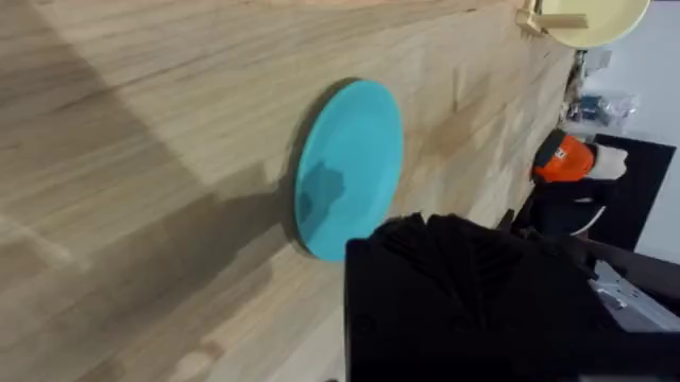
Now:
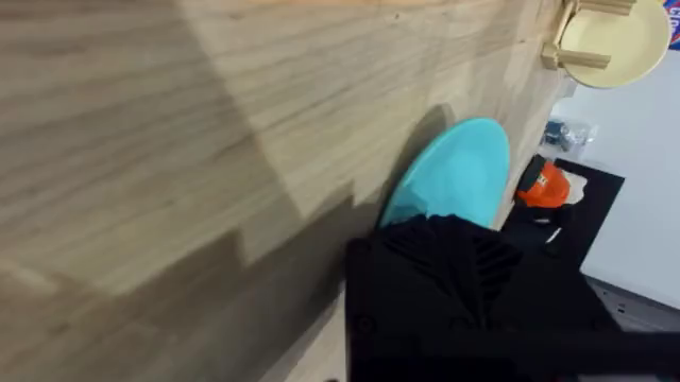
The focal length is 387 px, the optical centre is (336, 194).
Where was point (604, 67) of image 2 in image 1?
[586, 26]
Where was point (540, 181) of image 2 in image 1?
[558, 156]
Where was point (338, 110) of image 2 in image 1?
[198, 77]
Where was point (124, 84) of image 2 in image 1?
out of view
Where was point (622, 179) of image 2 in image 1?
[672, 149]
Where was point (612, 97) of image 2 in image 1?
[652, 62]
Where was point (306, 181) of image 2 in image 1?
[176, 138]
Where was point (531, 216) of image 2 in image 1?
[571, 197]
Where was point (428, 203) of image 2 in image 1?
[340, 162]
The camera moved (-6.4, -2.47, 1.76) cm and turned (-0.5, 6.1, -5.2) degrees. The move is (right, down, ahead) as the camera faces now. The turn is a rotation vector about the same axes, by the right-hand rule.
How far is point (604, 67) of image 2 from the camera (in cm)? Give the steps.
Match in image 1: (586, 26)
Lens distortion: small
Corrected for the turn = (586, 26) rotated by (0.5, -6.1, 5.2) degrees = (545, 53)
Disparity in x = 545 − 604 = -59 px
Pixels from centre = 545 − 336 = 209 px
Depth = (focal length × move right − pixels from centre × move ahead) / disparity = (387 × (-6.4) − 209 × 1.76) / (-59) = (-2476.8 − 367.84) / (-59) = -2844.64 / (-59) = 48.2 cm
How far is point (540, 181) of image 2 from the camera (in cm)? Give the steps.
Match in image 1: (558, 156)
Lens distortion: small
Corrected for the turn = (558, 156) rotated by (0.5, -6.1, 5.2) degrees = (509, 172)
Disparity in x = 509 − 540 = -31 px
Pixels from centre = 509 − 336 = 173 px
Depth = (focal length × move right − pixels from centre × move ahead) / disparity = (387 × (-6.4) − 173 × 1.76) / (-31) = (-2476.8 − 304.48) / (-31) = -2781.28 / (-31) = 89.7 cm
